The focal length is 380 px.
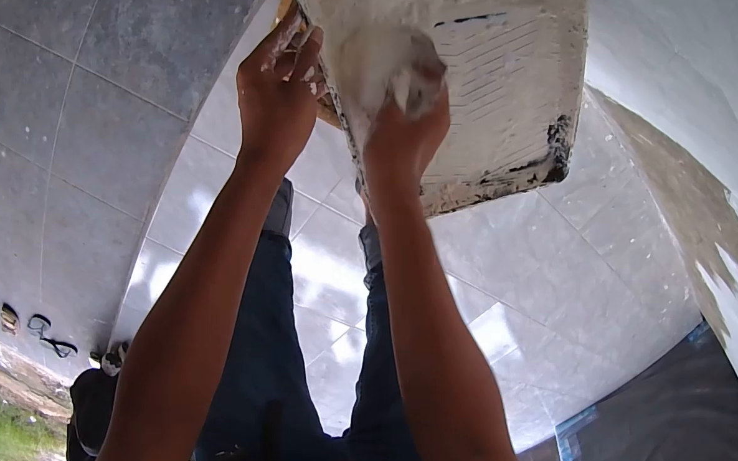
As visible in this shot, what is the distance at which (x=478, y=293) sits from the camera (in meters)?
1.333

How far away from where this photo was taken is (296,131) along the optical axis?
28.4cm

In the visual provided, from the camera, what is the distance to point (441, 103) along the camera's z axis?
32.2cm

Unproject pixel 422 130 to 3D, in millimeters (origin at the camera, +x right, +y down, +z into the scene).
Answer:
(44, -82, 305)

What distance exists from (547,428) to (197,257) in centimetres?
313.8

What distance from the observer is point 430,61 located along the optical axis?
1.053 ft

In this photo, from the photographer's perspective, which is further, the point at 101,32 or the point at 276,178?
the point at 101,32

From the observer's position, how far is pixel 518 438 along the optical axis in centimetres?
241.4

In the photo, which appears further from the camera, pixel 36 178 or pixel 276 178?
pixel 36 178

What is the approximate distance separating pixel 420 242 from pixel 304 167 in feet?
2.255

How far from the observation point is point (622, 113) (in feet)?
2.292

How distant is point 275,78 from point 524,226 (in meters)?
1.057

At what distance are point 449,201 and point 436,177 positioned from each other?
43 mm

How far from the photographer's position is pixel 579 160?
101.4cm

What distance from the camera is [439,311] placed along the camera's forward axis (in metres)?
0.321

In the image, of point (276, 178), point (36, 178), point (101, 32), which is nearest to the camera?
point (276, 178)

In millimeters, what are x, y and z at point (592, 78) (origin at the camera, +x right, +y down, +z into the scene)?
(515, -344, 715)

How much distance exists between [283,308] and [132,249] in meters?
0.880

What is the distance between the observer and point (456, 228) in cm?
113.6

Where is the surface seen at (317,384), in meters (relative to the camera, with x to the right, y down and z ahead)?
(-0.232, 0.708, 1.642)

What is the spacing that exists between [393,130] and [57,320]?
1854 mm

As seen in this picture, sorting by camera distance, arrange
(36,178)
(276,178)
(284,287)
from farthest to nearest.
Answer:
(36,178) > (284,287) > (276,178)
